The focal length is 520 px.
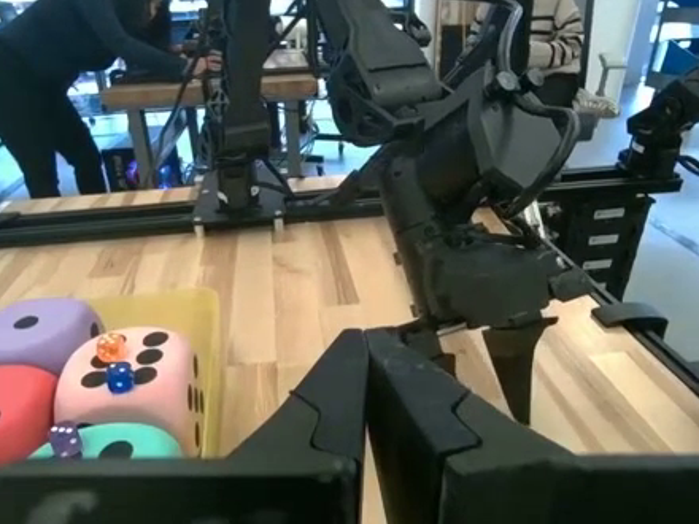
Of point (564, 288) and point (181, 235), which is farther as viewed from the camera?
point (181, 235)

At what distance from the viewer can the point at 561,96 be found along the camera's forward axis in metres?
2.322

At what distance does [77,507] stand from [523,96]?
12.50 inches

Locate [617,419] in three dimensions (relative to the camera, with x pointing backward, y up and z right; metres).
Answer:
(-0.386, -0.115, 0.195)

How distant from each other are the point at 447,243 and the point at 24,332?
11.91 inches

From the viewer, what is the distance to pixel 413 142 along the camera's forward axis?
34.3 centimetres

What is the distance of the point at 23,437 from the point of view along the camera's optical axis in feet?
0.916

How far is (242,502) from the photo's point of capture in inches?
1.39

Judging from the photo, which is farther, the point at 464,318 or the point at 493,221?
the point at 493,221

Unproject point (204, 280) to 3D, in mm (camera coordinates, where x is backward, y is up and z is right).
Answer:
(-579, -21, -166)

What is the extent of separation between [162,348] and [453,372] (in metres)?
0.200

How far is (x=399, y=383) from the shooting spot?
0.080 metres

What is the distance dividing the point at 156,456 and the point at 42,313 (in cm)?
18.6

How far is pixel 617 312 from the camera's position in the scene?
491 mm

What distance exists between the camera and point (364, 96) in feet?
1.147

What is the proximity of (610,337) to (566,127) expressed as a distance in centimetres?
24.9

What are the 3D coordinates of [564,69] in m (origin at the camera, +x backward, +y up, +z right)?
(-2.281, 0.842, 0.935)

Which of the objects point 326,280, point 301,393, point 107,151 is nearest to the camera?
point 301,393

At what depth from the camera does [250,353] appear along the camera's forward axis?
18.14 inches

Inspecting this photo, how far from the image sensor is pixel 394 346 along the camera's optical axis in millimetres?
96

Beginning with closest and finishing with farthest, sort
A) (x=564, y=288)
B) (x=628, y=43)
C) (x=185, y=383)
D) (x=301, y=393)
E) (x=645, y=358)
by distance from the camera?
(x=301, y=393)
(x=185, y=383)
(x=564, y=288)
(x=645, y=358)
(x=628, y=43)

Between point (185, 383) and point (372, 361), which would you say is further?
point (185, 383)

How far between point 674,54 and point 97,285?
4396 mm
